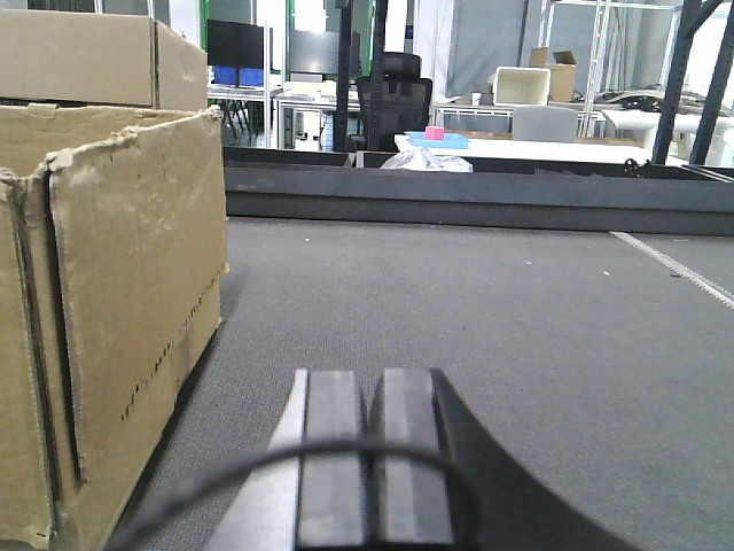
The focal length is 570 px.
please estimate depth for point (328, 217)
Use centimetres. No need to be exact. 90
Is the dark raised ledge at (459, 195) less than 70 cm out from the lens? nope
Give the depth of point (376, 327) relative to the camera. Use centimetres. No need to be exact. 54
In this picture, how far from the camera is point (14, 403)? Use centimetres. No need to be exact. 23
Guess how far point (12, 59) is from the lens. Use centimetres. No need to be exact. 84
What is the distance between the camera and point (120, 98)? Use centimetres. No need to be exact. 86
